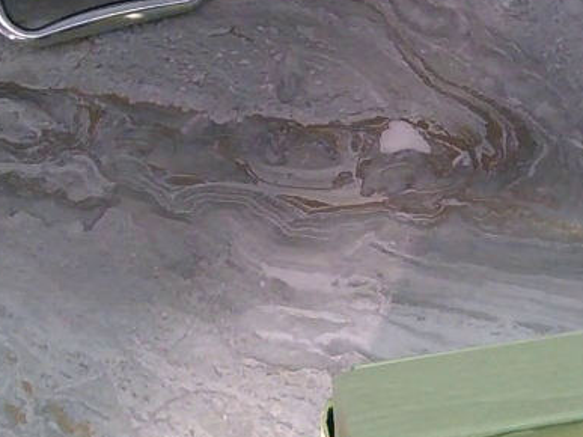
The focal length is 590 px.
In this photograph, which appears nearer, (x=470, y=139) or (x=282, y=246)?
(x=282, y=246)

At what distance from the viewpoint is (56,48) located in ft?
0.938

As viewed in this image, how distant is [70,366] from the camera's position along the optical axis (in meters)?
0.210

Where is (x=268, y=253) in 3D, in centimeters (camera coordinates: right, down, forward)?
(-0.8, 1.4, 23.0)

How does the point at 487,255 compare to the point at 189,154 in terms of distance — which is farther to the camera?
the point at 189,154

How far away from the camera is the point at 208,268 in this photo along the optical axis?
0.228 meters

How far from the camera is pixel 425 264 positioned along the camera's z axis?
22.6 centimetres

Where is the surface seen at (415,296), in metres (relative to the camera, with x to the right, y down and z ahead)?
(0.047, 0.029, 0.220)

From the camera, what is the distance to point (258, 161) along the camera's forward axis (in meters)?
0.252

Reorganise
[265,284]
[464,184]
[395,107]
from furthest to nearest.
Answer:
[395,107]
[464,184]
[265,284]

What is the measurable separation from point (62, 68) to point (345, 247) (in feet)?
0.511

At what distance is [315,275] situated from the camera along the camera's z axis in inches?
8.86

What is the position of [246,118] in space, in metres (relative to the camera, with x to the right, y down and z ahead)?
(-0.019, -0.043, 0.264)

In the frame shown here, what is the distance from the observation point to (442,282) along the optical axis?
0.728ft

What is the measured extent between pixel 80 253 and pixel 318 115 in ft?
0.375

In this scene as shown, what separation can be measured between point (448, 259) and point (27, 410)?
16.0 cm

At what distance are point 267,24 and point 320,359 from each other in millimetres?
167

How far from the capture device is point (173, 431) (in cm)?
19.8

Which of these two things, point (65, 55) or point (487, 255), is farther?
point (65, 55)

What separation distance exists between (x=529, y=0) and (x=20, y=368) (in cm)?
28.5

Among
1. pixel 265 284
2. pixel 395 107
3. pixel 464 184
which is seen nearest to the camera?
pixel 265 284

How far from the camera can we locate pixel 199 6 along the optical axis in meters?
0.299

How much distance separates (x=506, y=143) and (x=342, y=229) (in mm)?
85
